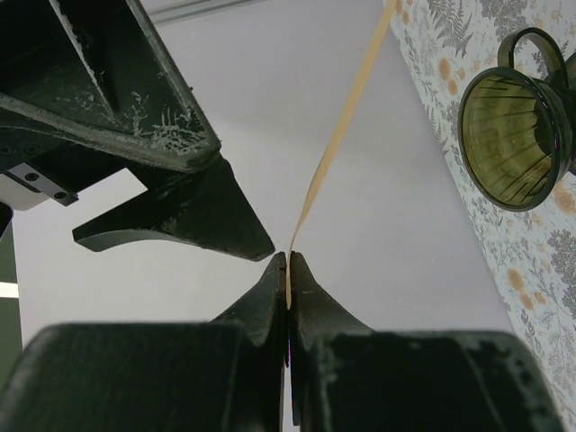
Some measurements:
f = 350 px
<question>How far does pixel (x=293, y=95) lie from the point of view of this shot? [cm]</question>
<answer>Roughly 80.2cm.</answer>
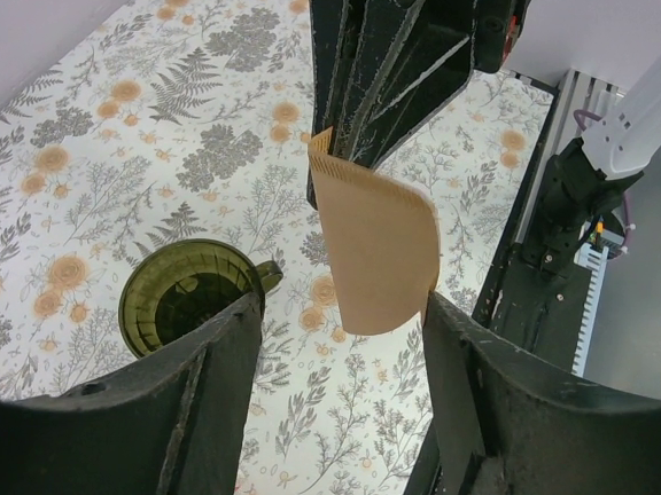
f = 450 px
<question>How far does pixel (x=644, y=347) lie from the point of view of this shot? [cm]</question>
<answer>Roughly 56.5cm.</answer>
